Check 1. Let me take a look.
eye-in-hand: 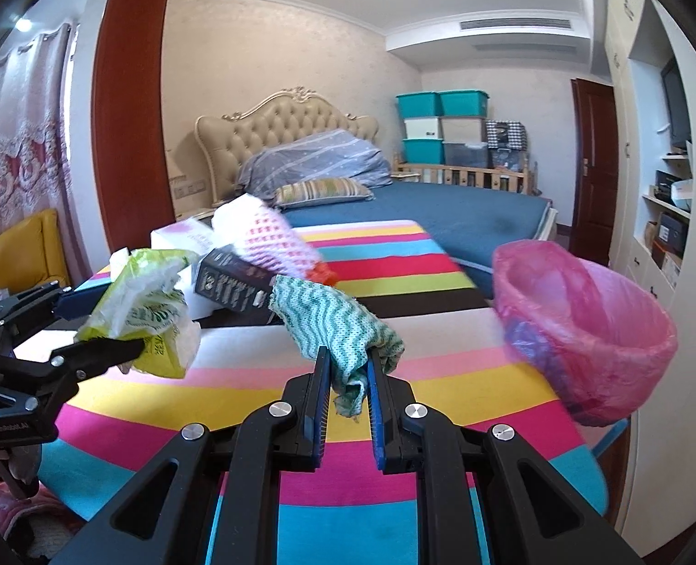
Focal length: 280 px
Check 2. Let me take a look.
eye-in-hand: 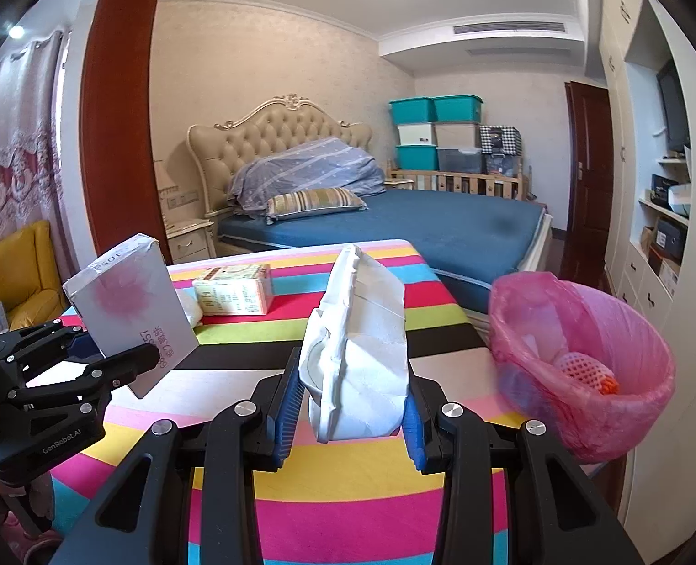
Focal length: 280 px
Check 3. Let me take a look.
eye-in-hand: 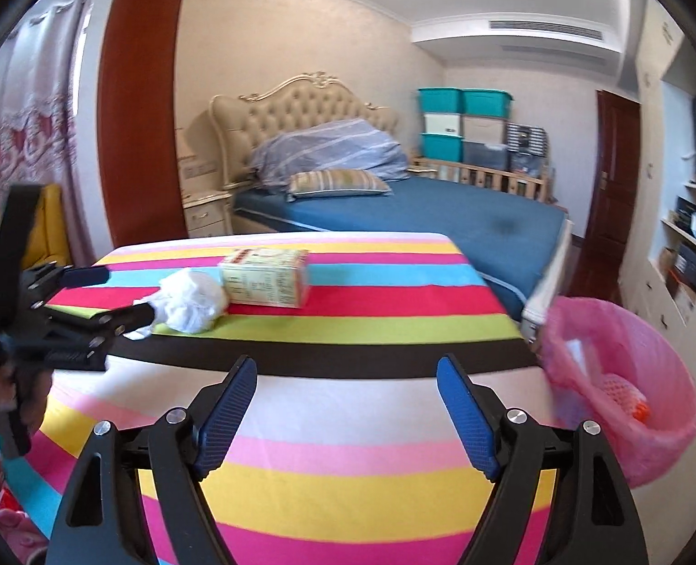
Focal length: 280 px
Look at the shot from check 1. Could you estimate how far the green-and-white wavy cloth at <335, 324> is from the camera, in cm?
12.4 cm or so.
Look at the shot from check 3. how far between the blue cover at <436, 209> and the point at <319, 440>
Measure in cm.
~125.6 cm
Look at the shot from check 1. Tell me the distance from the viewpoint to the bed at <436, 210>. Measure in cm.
Somewhere near 125.6 cm.
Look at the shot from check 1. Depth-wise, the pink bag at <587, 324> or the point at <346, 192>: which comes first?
Closer: the pink bag at <587, 324>
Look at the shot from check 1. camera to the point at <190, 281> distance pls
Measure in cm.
Somewhere near 26.4 cm.
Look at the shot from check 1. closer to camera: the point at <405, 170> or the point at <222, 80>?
The point at <222, 80> is closer.
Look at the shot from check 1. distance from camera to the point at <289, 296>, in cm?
I'd say 13.9 cm.
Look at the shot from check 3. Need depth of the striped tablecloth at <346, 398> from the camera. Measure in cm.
Somewhere near 20.5 cm.
